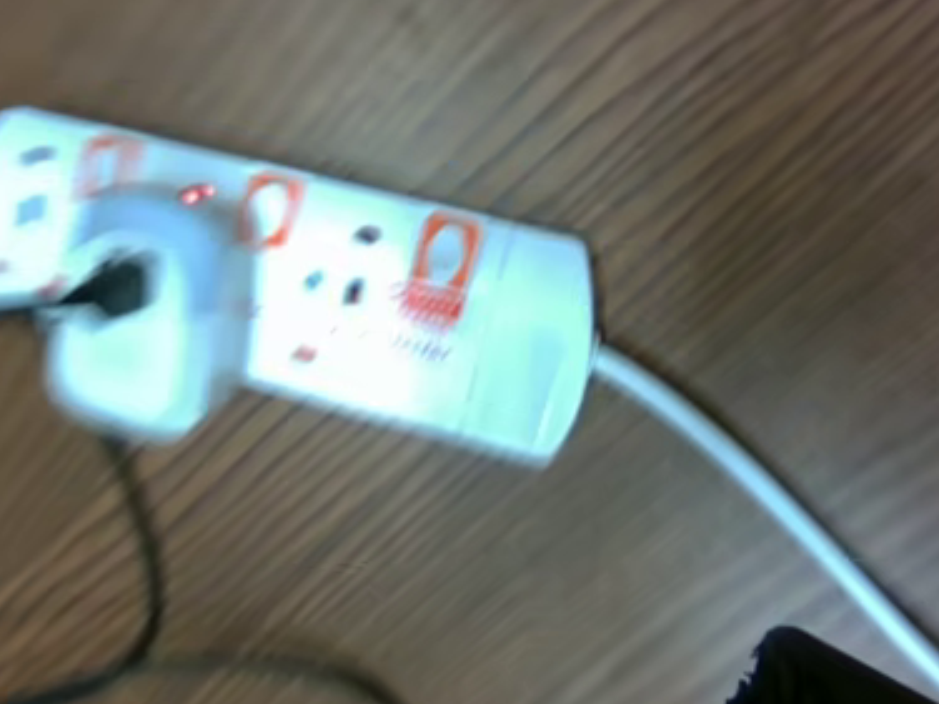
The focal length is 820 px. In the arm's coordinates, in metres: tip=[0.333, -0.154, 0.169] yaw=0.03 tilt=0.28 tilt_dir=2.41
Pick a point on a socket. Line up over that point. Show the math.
Socket: pixel (419, 296)
Going straight down, the gripper lands at: (469, 370)
Error right in the picture ≈ -0.015 m
Error up in the picture ≈ 0.021 m
Picture right, in the arm's axes = (cos(yaw), sin(yaw)) = (cos(0.03), sin(0.03)) = (1.000, 0.030)
Picture up, in the arm's axes = (-sin(yaw), cos(yaw)) = (-0.030, 1.000)
Move = error right × picture right + error up × picture up = -0.015 × (1.000, 0.030) + 0.021 × (-0.030, 1.000) = (-0.016, 0.021) m
Target = tip + move = (0.333, -0.154) + (-0.016, 0.021) = (0.317, -0.133) m
Length of the move = √((-0.016)² + 0.021²) = 0.026 m
Already lined up (within 0.02 m)? 0.026 ≥ 0.02, so no
